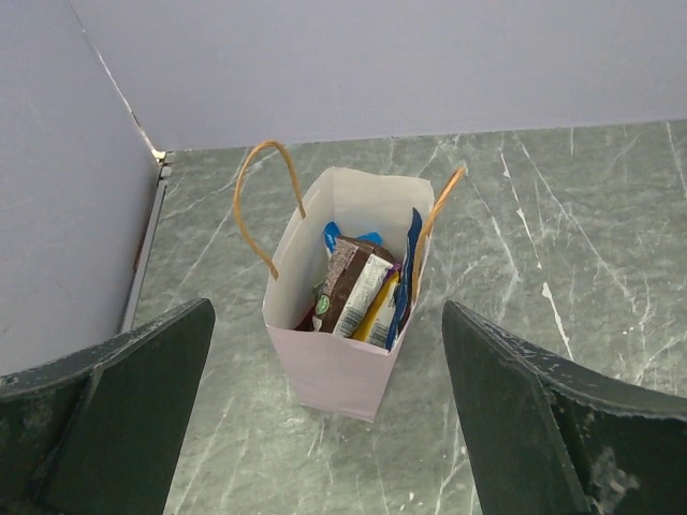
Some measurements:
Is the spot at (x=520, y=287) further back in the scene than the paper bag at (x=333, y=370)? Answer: yes
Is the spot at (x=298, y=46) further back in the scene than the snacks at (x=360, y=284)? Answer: yes
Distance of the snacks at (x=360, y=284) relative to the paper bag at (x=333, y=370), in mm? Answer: 73 mm
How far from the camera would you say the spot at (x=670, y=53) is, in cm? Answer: 56.6 cm
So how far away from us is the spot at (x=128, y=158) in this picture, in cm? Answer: 58.5 cm
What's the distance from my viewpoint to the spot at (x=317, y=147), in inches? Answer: 25.7 in
